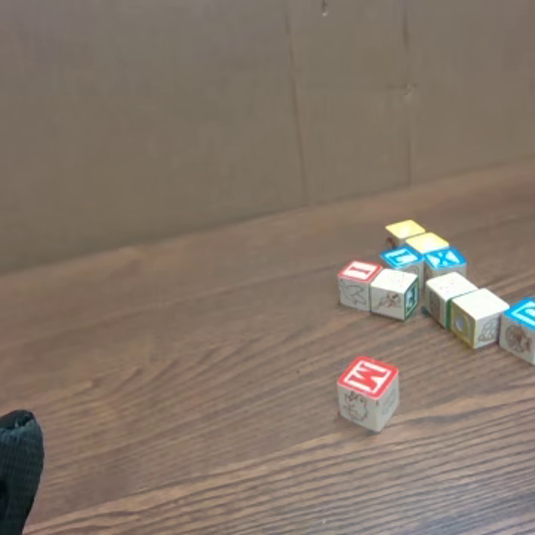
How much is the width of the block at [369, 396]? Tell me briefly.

Somewhere near 4.1 cm.

